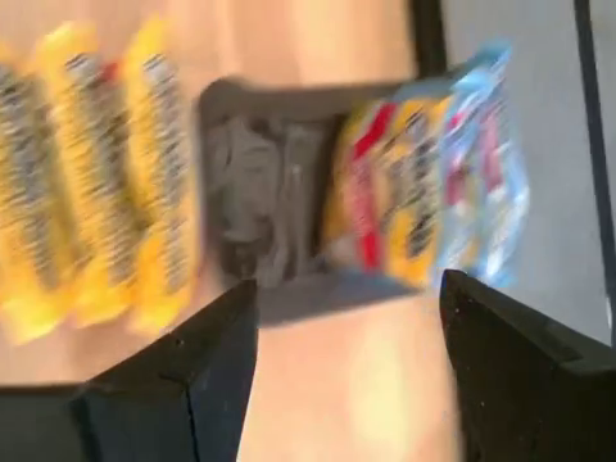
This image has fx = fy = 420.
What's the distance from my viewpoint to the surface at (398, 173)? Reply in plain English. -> Relative to the camera, the surface at (398, 173) sits at a depth of 23.4 cm.
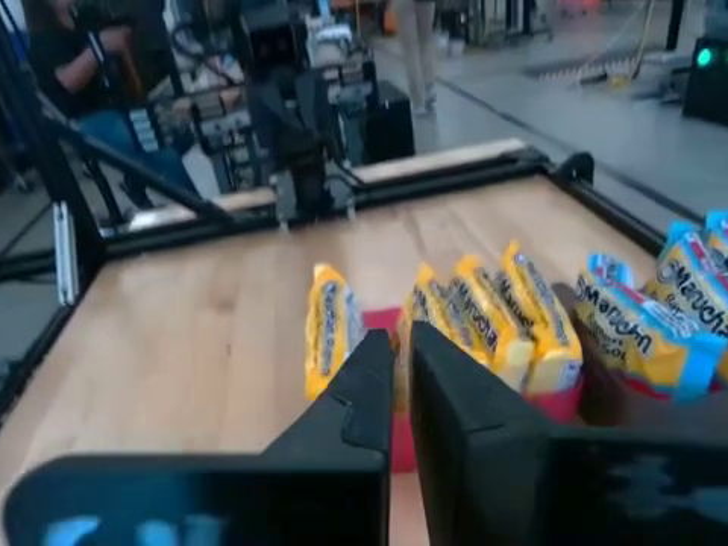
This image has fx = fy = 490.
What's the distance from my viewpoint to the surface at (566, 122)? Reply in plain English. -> Relative to the camera, the surface at (566, 122) sits at a depth of 339.0 cm.
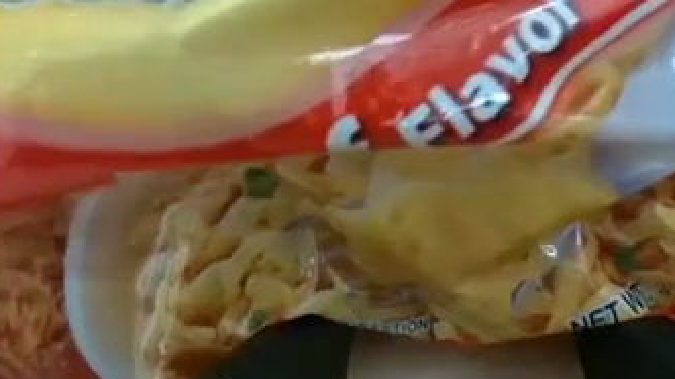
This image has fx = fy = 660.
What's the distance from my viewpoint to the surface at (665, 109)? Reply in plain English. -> Relative to the camera, the surface at (665, 109) sits at a depth of 6.6 cm.
